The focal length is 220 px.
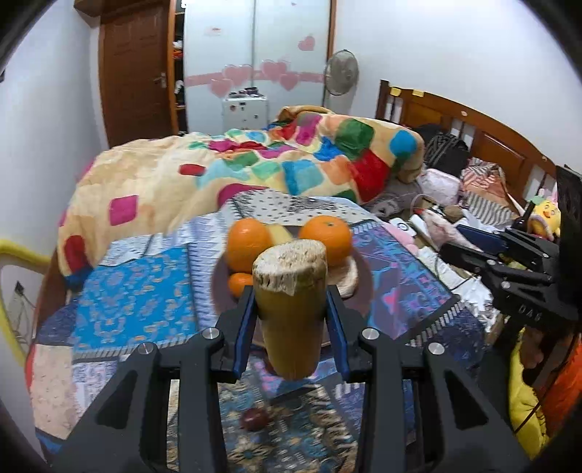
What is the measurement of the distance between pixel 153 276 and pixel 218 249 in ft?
0.354

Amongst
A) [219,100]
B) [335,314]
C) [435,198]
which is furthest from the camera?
[219,100]

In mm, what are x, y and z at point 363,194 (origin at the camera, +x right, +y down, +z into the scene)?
(217, -121, 651)

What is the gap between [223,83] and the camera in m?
1.579

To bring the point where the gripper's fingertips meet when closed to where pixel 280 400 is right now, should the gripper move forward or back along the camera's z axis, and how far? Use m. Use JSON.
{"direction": "forward", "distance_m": 0.033}

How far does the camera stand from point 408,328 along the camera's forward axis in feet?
0.728

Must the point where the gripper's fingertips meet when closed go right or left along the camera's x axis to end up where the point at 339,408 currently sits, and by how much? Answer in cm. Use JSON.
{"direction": "right", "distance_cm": 4.4}

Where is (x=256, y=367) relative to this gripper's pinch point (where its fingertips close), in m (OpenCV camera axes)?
(-0.035, 0.096, 0.059)

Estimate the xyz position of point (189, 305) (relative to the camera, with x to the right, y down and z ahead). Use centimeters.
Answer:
(-12.6, 8.7, 24.4)

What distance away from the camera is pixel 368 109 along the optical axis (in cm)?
160.0

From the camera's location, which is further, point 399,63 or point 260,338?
point 399,63

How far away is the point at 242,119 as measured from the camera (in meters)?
1.534

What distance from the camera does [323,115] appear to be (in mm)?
824

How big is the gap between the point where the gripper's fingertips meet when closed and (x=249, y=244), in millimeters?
123

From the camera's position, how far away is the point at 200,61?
53.79 inches

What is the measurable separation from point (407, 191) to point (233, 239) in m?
0.727

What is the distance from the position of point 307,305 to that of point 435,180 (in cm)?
99.2

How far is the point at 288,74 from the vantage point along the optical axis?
1729 millimetres

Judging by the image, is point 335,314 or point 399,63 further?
point 399,63

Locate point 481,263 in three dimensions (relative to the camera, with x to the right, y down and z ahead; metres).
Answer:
(0.145, 0.022, 0.124)

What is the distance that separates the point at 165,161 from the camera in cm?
63.9

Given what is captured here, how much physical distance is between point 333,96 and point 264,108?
765 millimetres

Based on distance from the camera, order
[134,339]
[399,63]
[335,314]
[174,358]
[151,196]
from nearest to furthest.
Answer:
[174,358]
[335,314]
[134,339]
[151,196]
[399,63]

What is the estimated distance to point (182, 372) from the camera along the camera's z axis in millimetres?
53

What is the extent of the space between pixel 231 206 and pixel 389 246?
1.053ft

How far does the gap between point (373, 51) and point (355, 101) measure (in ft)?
1.721

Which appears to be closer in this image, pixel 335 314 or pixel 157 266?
pixel 335 314
